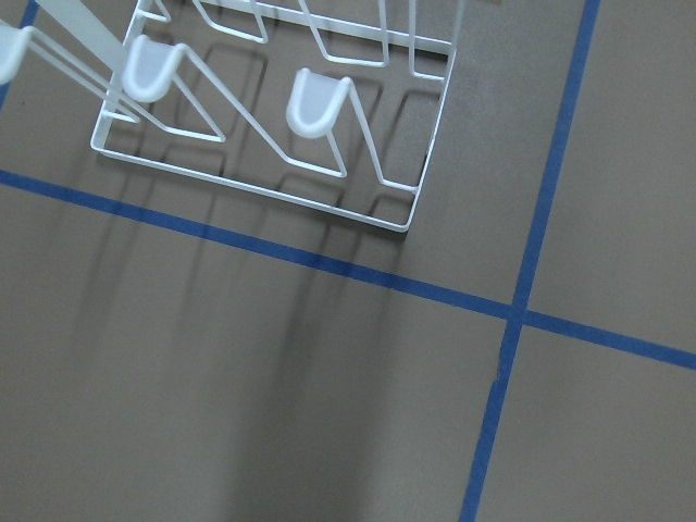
Camera-to-pixel [458, 340] range? Tell me briefly. -> Approximately 329 millimetres.
What's the distance from my viewpoint to pixel [395, 51]? Tell me briefly. -> It's 356 millimetres away.
How far away from the viewer does pixel [125, 39] sit? Tell me briefly. -> Pixel [125, 39] sits about 366 millimetres away.
I want to know how far pixel [404, 459] is from the camera. Tell me briefly. -> Roughly 322 millimetres.
What's the z-distance of pixel [408, 303] from the camera? Tell me briefly. -> It's 334 millimetres away.
how far away is pixel [388, 400] from the camera in this shot
Tell me briefly. -> It's roughly 327 millimetres from the lens.
Along the viewing direction, how far away is pixel [215, 171]? Tell me briefly. -> The camera is 354 millimetres from pixel [215, 171].
